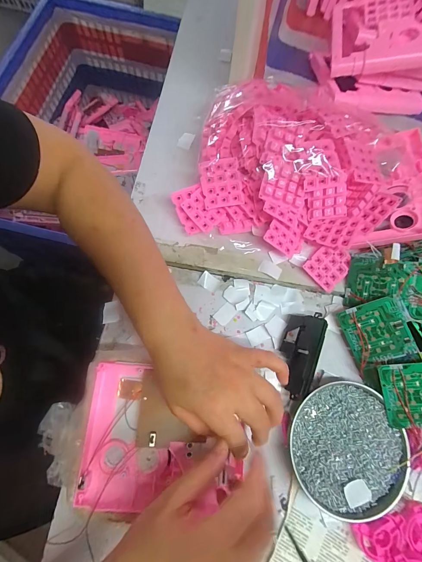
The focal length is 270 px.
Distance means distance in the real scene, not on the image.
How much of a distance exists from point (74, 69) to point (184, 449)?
1.29 meters

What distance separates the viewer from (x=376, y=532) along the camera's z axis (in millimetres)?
292

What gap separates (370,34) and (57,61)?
101.8 cm

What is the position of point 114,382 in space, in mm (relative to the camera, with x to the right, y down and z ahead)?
(-105, 112, 300)

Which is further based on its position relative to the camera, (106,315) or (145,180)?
(145,180)

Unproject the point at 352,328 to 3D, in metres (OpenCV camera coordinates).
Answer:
(0.179, 0.060, 0.346)

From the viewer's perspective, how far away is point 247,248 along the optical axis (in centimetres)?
37.1

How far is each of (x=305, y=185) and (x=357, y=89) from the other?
0.744 ft

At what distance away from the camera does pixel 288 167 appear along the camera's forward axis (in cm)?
33.9

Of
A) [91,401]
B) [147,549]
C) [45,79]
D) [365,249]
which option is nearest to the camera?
[147,549]

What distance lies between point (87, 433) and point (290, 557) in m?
0.25

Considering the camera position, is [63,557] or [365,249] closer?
[63,557]

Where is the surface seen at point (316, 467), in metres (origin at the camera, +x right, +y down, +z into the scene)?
(0.117, 0.208, 0.305)

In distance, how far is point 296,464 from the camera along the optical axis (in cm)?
31.1

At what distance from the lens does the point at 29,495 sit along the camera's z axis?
0.34 meters

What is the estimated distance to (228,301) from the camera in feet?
1.21

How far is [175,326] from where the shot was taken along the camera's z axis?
0.837 feet

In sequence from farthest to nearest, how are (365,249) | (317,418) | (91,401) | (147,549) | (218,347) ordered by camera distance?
(365,249), (317,418), (91,401), (218,347), (147,549)

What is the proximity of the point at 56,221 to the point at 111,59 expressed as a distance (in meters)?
0.72

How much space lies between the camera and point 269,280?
1.235 feet

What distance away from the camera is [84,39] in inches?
37.93

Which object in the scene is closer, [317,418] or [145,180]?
[317,418]

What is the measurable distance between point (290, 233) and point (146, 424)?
0.28 meters
